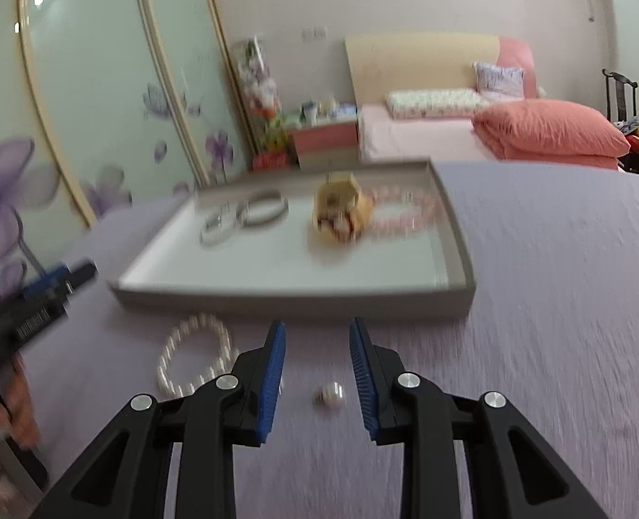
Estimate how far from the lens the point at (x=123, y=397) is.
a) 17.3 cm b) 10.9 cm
a
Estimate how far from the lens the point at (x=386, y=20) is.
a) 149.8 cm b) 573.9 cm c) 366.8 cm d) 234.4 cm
a
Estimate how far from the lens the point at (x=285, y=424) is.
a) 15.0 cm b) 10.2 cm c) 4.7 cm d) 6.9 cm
a
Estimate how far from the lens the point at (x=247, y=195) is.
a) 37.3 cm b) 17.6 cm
a
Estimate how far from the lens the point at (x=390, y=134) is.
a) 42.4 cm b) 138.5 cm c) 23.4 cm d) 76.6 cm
b
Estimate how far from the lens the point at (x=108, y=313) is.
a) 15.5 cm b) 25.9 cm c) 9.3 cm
b
